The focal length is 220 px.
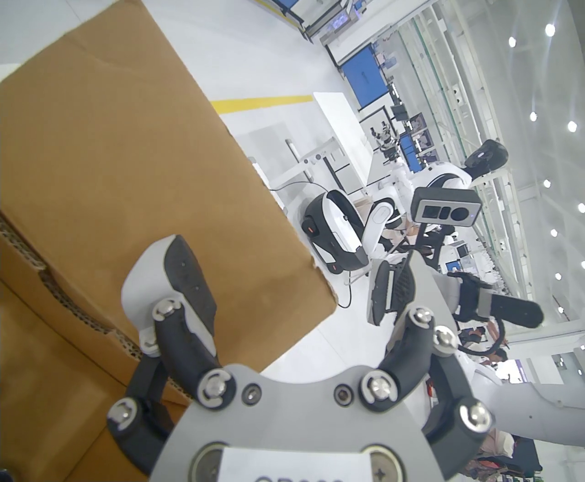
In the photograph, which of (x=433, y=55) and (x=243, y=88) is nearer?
(x=243, y=88)

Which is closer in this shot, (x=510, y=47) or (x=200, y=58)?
(x=200, y=58)

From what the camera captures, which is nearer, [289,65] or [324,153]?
[324,153]

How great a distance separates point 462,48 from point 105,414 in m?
7.550

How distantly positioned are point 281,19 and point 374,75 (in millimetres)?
2691

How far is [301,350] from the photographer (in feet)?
4.597

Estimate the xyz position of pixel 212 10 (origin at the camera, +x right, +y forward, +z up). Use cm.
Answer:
(-78.0, 184.8, 212.7)

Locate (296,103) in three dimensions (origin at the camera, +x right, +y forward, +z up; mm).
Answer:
(-8, 2631, 1690)

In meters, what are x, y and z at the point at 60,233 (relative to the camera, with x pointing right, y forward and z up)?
(-0.111, 0.095, 0.004)

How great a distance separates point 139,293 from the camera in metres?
0.076

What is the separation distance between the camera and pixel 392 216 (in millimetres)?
1729

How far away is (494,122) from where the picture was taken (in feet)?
14.837

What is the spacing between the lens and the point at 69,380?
0.189m

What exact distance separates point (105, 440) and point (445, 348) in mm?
300

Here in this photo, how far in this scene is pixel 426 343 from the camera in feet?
0.242

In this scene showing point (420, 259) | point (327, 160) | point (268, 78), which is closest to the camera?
point (420, 259)

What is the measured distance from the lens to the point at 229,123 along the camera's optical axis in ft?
5.102

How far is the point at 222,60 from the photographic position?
68.27 inches

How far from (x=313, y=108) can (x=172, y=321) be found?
3.510 m

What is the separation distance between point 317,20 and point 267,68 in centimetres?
304.2

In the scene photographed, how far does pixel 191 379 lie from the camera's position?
0.204 ft

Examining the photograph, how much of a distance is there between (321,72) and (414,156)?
2.713 m

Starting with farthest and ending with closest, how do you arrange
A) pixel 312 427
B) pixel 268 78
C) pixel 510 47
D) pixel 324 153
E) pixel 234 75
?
pixel 510 47
pixel 268 78
pixel 234 75
pixel 324 153
pixel 312 427
